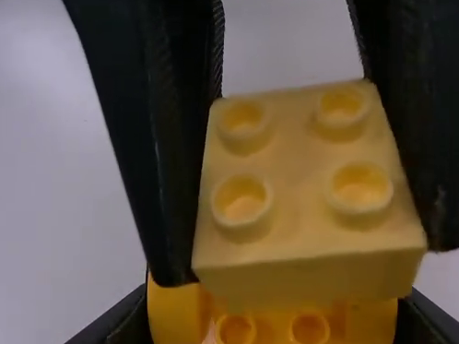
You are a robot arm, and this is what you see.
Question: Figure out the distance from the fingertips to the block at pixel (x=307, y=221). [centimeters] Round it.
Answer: 5

